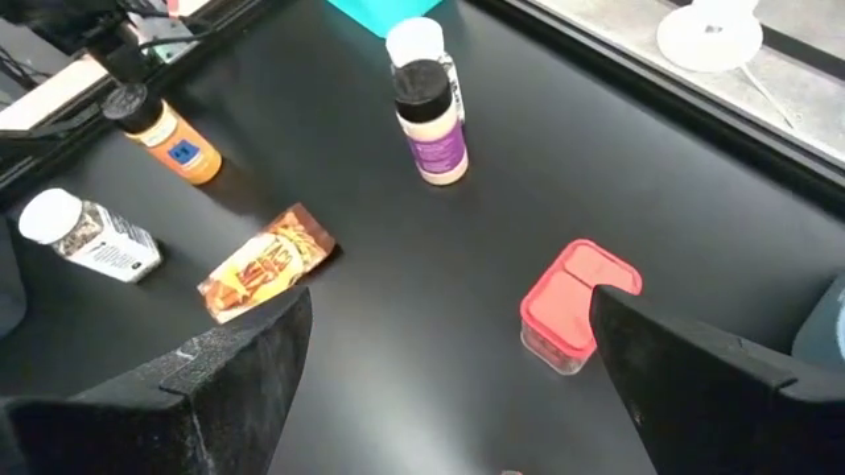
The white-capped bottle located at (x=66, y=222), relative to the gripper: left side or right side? left
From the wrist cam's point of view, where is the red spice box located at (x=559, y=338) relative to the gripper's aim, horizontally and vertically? right by 71 millimetres and down by 91 millimetres
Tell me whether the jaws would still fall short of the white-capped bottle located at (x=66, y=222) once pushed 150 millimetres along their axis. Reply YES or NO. YES
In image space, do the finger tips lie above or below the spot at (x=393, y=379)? above
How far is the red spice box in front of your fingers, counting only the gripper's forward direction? 120 millimetres
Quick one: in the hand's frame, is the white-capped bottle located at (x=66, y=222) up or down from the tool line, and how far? down by 59 millimetres
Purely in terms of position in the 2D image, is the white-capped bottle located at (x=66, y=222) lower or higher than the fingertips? higher
